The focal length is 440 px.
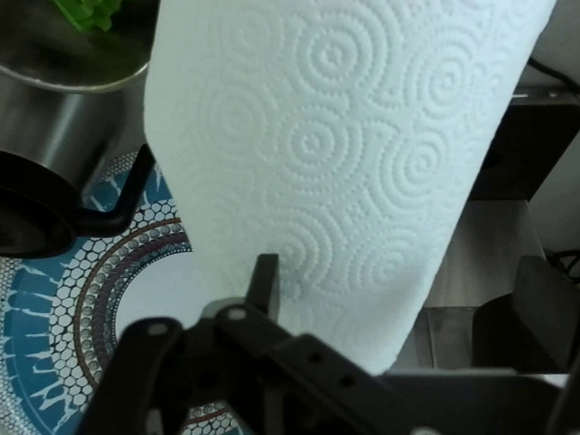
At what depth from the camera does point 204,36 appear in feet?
0.438

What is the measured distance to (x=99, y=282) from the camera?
536mm

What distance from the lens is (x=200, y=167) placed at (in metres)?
0.154

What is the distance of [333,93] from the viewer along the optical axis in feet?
0.436

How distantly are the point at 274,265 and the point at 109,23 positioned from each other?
1.108ft

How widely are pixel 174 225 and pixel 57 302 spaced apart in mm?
155

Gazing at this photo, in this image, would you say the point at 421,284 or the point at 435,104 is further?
the point at 421,284

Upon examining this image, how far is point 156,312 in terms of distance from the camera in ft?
1.820

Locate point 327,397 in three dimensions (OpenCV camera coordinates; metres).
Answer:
(0.007, 0.033, 0.080)

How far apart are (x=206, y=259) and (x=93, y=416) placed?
9.5 centimetres

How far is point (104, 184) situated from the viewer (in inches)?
20.93

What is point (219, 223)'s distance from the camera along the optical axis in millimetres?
163

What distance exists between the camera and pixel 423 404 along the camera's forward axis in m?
0.085

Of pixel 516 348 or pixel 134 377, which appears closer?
pixel 134 377

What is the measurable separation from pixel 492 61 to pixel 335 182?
6.0cm

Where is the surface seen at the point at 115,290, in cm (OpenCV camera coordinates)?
(-20.8, 8.7, 54.1)

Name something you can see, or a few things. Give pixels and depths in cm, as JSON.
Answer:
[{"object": "towel", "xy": [327, 145], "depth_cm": 14.1}]

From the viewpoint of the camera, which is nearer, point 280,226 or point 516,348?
point 280,226
